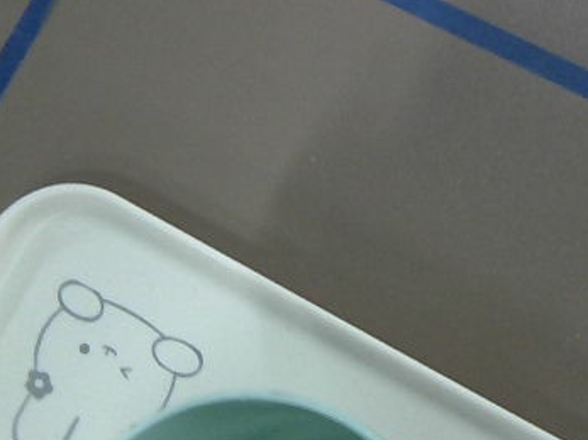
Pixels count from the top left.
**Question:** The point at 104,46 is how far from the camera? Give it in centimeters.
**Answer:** Around 29.3 centimeters.

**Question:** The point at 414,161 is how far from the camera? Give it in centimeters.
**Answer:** Around 27.6 centimeters.

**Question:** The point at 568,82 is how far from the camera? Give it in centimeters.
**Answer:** Around 26.7 centimeters.

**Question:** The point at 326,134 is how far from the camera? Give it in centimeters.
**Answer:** Around 28.1 centimeters.

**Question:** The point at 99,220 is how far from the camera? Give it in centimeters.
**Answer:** Around 28.9 centimeters.

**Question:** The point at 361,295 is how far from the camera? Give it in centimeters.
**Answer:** Around 27.9 centimeters.

